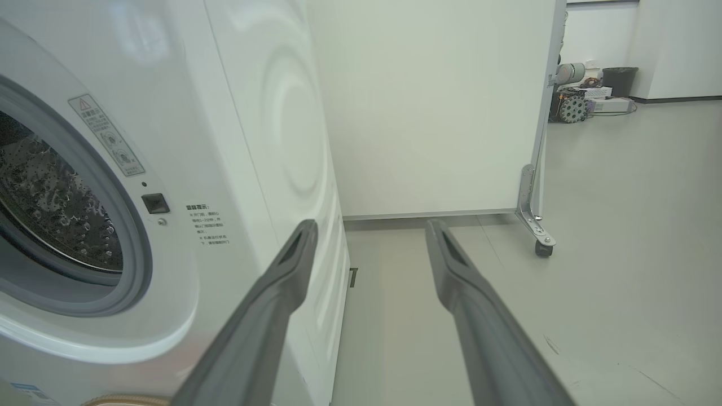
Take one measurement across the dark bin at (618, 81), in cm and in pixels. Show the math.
Actual span ≈ 28.5 cm
Endpoints: (601, 81), (633, 82)
Span in pixels = √((633 − 601)² + (82 − 81)²) = 32 px
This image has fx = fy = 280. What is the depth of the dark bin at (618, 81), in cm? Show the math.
Distance = focal length × actual span / span in pixels = 280 × 28.5 / 32 = 249.4 cm
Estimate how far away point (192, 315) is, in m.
0.333
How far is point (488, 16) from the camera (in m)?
0.664
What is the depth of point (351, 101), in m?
0.788
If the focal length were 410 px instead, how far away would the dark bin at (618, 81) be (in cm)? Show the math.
Distance = focal length × actual span / span in pixels = 410 × 28.5 / 32 = 365.2 cm
